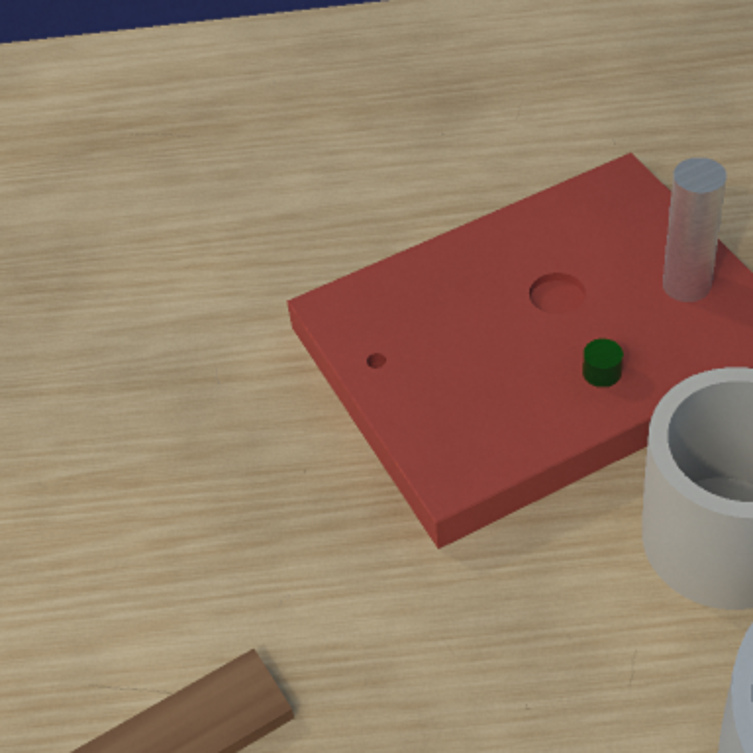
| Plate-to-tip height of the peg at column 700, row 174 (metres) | 0.043 |
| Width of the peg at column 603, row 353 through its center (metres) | 0.011 |
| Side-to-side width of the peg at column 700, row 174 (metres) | 0.014 |
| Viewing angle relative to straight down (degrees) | 40 |
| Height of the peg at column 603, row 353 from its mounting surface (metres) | 0.008 |
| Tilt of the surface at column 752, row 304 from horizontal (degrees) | 0 |
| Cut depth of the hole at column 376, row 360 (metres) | 0.004 |
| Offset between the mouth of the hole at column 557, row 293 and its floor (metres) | 0.003 |
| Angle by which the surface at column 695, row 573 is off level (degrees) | 88 |
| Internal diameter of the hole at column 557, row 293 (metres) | 0.017 |
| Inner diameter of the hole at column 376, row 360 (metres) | 0.006 |
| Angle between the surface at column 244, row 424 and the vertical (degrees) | 90 |
